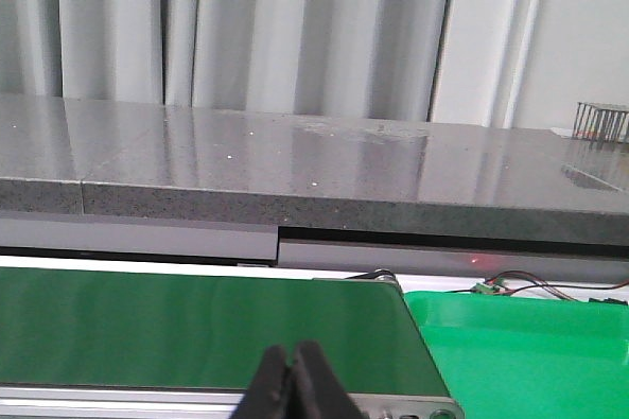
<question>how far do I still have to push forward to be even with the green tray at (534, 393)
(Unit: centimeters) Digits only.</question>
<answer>26.9</answer>
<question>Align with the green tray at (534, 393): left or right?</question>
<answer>right</answer>
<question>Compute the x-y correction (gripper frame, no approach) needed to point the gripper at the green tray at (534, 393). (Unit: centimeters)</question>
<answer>20.0 to the right and 20.0 down</answer>
